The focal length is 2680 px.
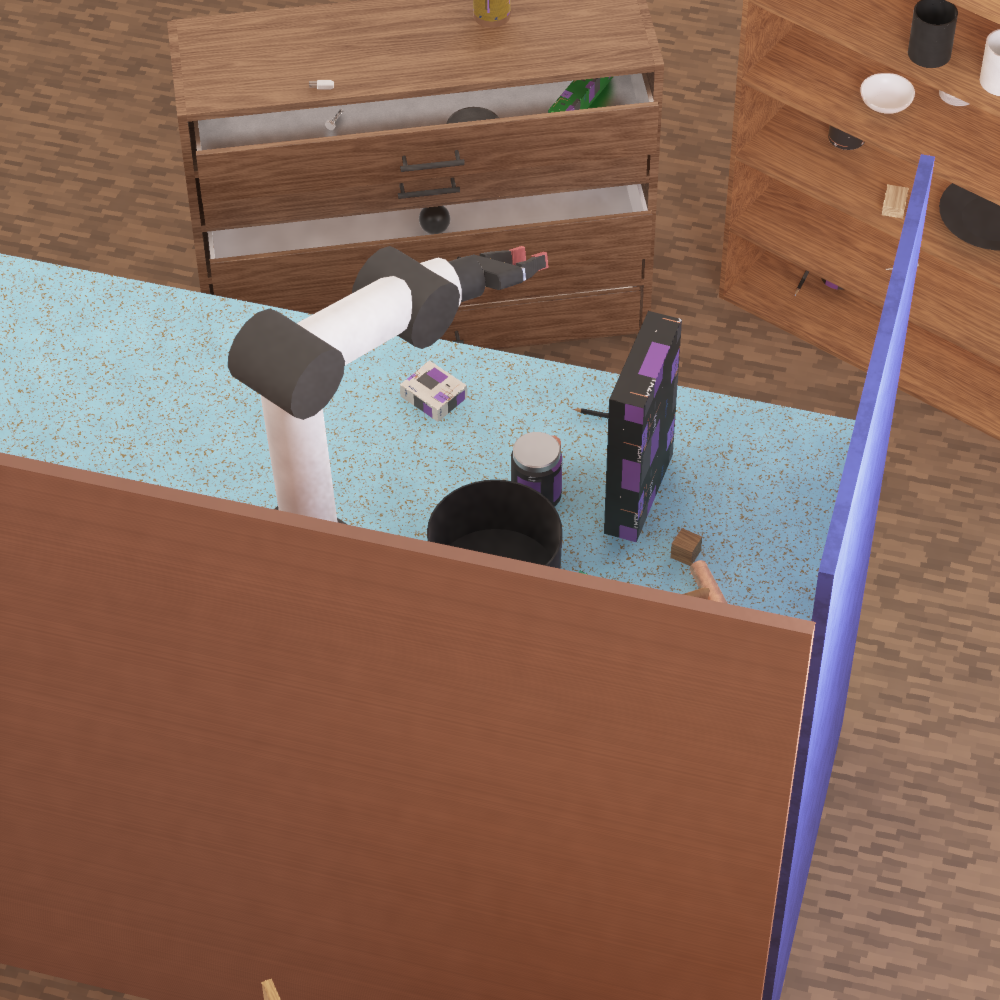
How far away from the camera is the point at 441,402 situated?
13.857ft

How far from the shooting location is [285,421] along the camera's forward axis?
360.4cm

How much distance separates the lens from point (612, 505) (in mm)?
4033

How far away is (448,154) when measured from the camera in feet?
16.101

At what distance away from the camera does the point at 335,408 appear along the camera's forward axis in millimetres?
4257

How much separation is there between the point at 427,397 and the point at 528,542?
0.315m

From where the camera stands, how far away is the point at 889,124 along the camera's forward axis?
500.0cm

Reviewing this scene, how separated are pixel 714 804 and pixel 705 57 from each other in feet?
9.136

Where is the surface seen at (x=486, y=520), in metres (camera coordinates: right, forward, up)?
(-0.021, 4.078, -0.031)

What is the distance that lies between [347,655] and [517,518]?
0.563 metres

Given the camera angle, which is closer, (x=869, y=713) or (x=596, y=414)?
(x=596, y=414)

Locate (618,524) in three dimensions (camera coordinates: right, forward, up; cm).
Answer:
(17.9, 406.2, -3.7)

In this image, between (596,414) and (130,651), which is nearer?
(130,651)

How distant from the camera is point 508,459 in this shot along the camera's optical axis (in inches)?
164.87

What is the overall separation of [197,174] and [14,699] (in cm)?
140.2

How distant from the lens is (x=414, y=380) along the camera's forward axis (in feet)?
13.954

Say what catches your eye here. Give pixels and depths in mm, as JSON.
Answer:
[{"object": "box", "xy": [641, 425], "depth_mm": 3871}]
